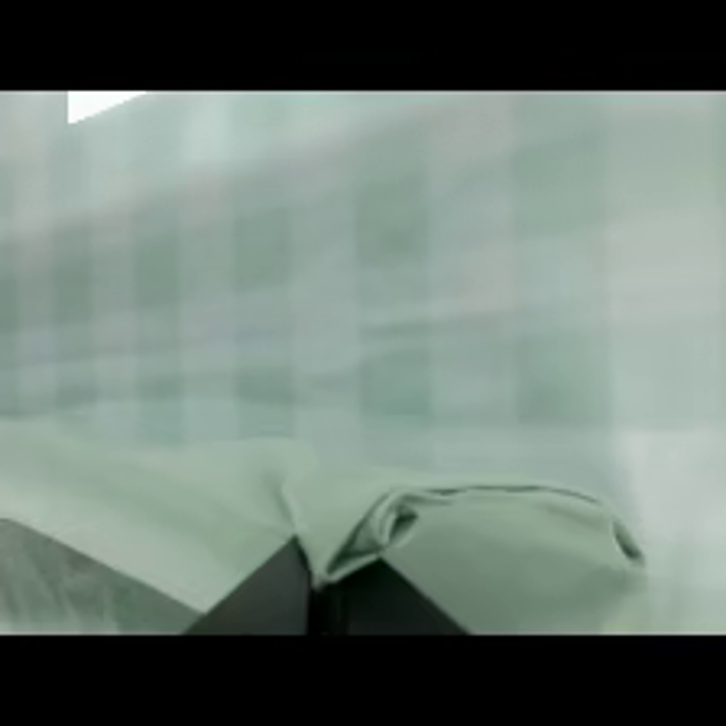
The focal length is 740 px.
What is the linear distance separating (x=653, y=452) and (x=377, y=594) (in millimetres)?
192

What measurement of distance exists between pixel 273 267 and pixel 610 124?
0.587 feet

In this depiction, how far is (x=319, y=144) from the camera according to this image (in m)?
0.39

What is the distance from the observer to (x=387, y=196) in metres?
0.37

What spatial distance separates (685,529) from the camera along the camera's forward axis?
11.39 inches

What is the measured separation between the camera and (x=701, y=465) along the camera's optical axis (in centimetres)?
28.6

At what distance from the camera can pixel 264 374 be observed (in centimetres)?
40.9

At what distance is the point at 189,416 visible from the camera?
0.44 meters

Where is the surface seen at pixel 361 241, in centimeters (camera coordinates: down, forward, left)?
(-8.2, 37.4, -2.3)

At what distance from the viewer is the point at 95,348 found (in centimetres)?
48.7

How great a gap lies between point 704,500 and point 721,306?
0.244ft

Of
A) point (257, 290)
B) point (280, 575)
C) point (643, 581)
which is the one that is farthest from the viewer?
point (257, 290)

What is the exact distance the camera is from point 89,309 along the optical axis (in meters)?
0.49

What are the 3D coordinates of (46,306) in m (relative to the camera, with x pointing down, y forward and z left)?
(-0.068, 0.517, 0.186)

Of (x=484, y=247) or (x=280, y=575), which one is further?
(x=484, y=247)

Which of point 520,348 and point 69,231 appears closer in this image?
point 520,348

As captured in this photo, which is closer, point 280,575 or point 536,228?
point 280,575

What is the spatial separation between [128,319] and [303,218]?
0.465 feet

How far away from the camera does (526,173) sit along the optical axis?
0.33m

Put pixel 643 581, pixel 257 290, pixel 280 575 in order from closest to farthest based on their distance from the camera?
pixel 280 575 → pixel 643 581 → pixel 257 290

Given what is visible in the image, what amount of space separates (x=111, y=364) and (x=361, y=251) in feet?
0.64

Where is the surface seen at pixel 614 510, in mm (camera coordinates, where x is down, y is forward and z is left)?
(44, 302, -121)

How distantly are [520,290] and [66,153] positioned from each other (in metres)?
0.33
